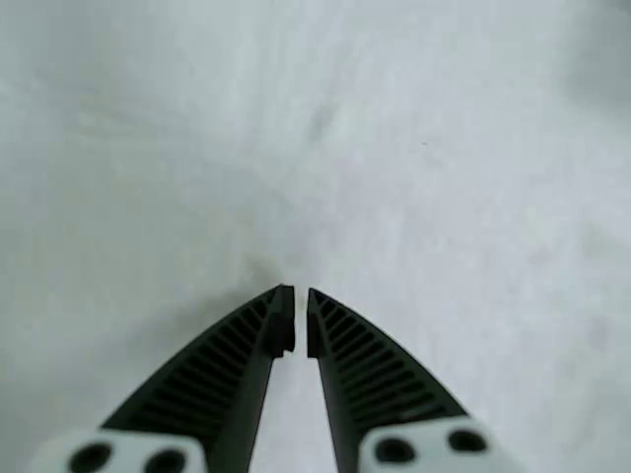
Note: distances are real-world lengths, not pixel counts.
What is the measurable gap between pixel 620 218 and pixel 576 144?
0.088 feet

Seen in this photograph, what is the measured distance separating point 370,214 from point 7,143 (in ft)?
0.377

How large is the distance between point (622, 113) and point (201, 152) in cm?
13.2

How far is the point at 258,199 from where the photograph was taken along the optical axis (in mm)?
139

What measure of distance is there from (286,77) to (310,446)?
0.376 ft

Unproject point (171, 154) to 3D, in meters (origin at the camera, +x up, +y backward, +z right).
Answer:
(0.025, -0.139, -0.045)

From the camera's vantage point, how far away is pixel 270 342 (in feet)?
0.381

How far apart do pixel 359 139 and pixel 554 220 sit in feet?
0.215

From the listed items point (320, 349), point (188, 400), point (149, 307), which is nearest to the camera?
point (188, 400)

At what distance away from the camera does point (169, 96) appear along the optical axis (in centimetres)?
13.9

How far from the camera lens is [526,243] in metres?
0.139

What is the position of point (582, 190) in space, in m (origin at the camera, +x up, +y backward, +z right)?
(0.014, -0.139, 0.083)

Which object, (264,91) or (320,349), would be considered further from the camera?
(264,91)

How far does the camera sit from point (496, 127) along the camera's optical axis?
139mm

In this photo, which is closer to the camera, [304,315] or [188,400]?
[188,400]

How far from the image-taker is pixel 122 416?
84mm

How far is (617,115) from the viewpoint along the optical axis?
13.9 centimetres

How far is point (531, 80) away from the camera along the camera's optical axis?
0.139 metres

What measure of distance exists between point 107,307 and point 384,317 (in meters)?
0.085

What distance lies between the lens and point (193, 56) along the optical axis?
0.456ft

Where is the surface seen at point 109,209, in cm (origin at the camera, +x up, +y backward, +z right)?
(0.8, -13.8, -6.4)

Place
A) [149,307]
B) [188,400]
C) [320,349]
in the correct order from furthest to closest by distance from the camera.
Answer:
1. [149,307]
2. [320,349]
3. [188,400]
